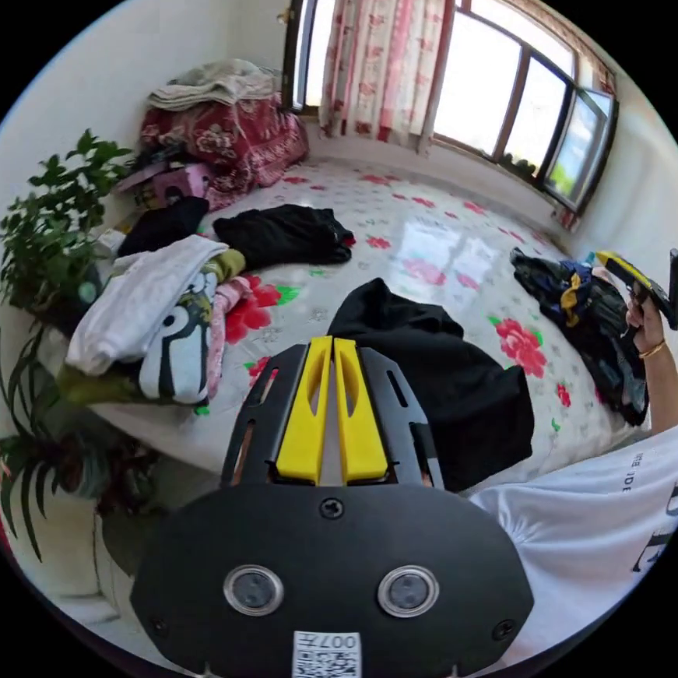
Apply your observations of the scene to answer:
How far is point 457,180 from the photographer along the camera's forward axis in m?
1.450

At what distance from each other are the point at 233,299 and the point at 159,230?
1.662 ft

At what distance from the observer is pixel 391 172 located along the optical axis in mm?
1469

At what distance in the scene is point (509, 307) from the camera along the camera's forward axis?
63.2 cm

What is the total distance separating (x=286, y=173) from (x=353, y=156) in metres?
0.698

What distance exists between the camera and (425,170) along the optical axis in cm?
145.5

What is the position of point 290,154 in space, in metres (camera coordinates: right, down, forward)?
(-0.346, -1.335, 1.232)

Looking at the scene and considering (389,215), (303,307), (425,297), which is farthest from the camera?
(389,215)

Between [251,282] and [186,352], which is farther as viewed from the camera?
[251,282]

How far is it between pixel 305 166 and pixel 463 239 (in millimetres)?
1254

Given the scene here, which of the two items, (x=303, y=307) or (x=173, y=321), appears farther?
(x=303, y=307)

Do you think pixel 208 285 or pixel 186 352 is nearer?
pixel 186 352

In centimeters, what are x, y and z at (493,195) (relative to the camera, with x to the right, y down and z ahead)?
(142.7, -131.9, 146.5)

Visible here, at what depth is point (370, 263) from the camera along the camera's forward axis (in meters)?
0.643

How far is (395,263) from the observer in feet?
2.177

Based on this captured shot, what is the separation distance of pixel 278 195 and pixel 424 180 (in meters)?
1.294

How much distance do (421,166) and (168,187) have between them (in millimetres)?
1823

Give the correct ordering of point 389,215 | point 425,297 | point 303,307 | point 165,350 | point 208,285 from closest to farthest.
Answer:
1. point 165,350
2. point 208,285
3. point 303,307
4. point 425,297
5. point 389,215

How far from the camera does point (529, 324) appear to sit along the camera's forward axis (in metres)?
0.596

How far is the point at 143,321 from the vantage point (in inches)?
8.69

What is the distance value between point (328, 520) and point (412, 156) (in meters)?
2.130

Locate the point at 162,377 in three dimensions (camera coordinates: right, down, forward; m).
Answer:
(-0.238, 0.052, 0.235)

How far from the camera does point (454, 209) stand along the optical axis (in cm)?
116.7
